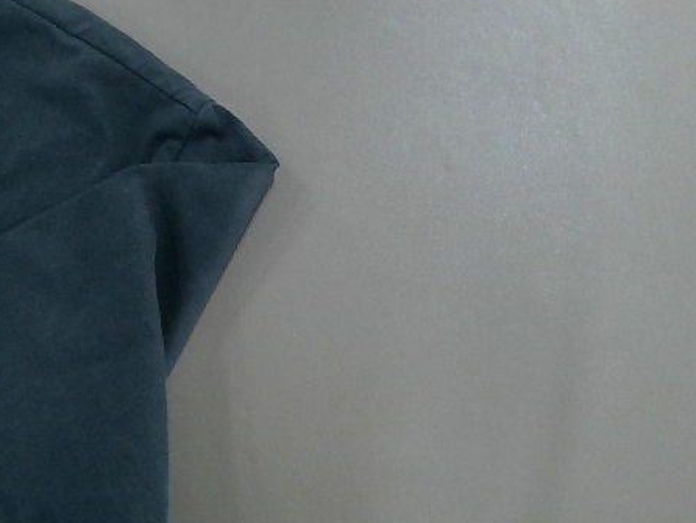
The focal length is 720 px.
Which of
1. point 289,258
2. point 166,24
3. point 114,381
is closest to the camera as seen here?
point 114,381

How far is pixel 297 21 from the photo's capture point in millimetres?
323

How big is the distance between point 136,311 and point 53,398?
0.047 meters

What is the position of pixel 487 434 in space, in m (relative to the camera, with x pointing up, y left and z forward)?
(-0.069, -0.055, 0.289)

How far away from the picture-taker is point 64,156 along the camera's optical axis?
1.009 ft

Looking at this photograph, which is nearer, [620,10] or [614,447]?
[614,447]

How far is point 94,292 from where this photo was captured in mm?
290

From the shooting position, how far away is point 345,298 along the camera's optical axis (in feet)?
0.983

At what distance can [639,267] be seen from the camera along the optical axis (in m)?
0.301

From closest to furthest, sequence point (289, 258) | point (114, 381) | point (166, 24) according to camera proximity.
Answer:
point (114, 381), point (289, 258), point (166, 24)

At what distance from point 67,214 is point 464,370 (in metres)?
0.177

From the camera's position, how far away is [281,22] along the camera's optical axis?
1.060ft

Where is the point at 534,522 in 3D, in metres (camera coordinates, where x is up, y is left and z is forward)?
(-0.101, -0.072, 0.282)

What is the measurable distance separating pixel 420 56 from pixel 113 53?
13.4 cm

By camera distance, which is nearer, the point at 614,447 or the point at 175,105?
the point at 614,447

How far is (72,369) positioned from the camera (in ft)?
0.930

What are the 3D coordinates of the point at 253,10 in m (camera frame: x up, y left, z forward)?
(0.113, 0.043, 0.324)

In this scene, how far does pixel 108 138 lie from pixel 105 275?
0.202 feet

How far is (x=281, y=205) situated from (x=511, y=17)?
0.130 meters

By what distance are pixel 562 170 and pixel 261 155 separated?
0.127 m

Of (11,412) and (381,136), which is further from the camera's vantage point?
(381,136)

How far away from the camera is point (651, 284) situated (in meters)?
0.299

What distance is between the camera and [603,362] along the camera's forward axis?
0.294 metres
